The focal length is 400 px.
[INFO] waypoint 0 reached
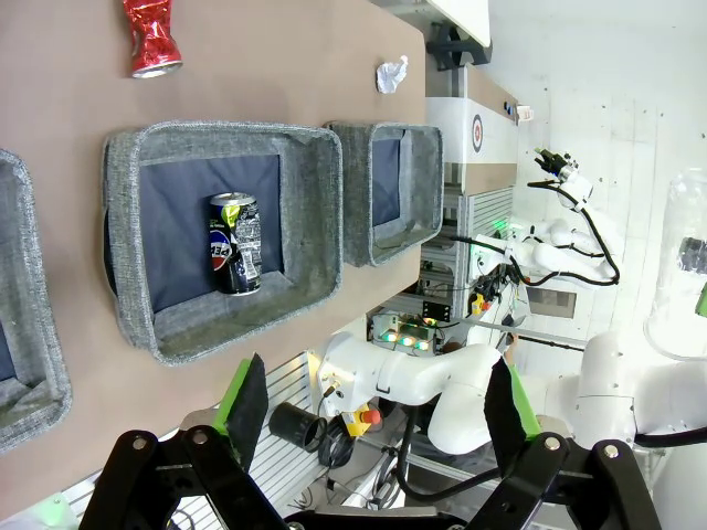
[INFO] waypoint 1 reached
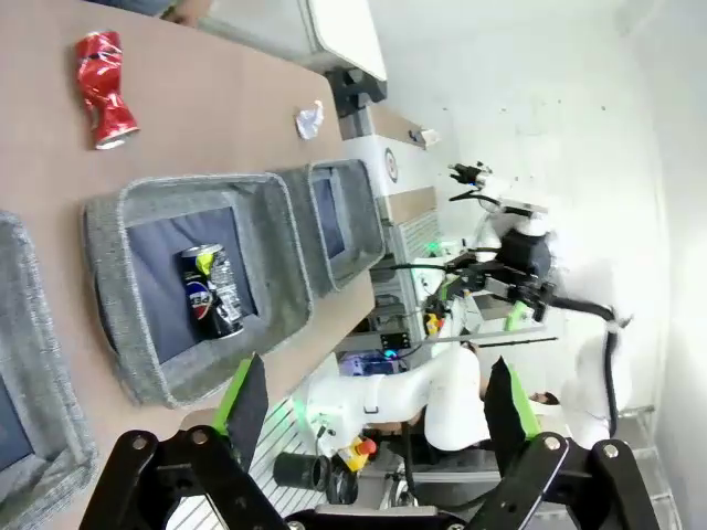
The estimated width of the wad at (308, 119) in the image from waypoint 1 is 5.5 centimeters.
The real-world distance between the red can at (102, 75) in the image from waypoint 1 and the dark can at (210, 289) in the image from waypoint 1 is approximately 27.3 centimeters.
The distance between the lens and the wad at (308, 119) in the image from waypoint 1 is 75.7 centimeters.
